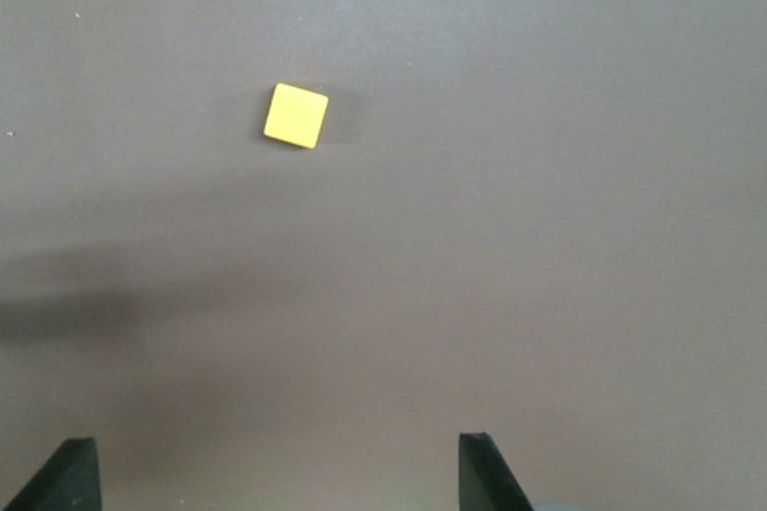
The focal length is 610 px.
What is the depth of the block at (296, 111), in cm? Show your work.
True span ≈ 5.1 cm
Edges: (288, 143), (302, 91)
Apparent span = √((302 - 288)² + (143 - 91)²) = 54 px
Distance from the camera = focal length · true span / apparent span = 610 · 5.1 / 54 = 57.6 cm
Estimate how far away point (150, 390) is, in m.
0.685
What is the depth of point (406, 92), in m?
0.616
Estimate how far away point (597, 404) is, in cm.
70.2
